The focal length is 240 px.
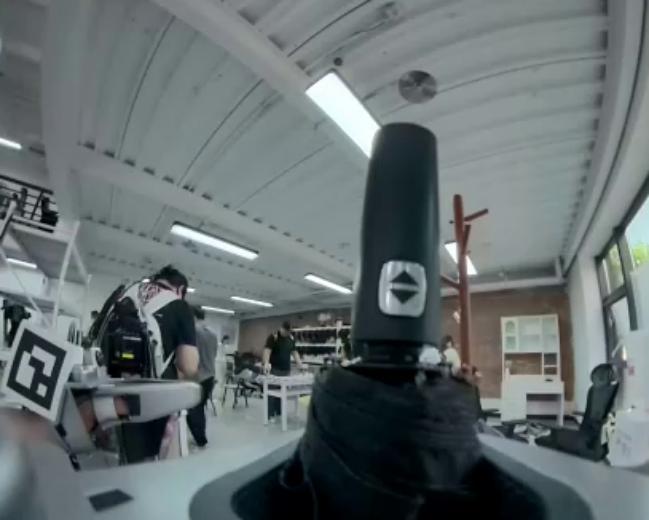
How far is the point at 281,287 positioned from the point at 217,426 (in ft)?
10.367

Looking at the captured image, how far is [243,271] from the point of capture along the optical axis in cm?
548.7

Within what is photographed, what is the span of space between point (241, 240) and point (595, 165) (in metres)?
4.564

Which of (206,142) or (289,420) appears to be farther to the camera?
(289,420)

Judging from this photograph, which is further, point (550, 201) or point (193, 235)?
point (193, 235)

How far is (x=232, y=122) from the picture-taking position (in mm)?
2018

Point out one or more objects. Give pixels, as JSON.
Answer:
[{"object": "umbrella", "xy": [404, 273]}]

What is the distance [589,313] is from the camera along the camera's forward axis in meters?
2.037

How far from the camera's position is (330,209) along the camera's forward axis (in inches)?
121.98

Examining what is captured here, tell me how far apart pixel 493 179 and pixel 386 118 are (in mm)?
1247

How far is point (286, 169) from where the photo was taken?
2524 mm

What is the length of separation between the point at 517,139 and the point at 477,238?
1.793 meters

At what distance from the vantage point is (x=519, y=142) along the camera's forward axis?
158.9 cm

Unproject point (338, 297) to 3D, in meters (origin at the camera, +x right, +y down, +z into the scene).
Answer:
(0.295, 0.800, 5.198)

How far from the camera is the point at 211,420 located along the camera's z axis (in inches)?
138.96

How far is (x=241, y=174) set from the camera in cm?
264.4

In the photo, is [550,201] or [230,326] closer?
[550,201]

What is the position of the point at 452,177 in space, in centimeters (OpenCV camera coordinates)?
(122.2, -88.0, 220.1)
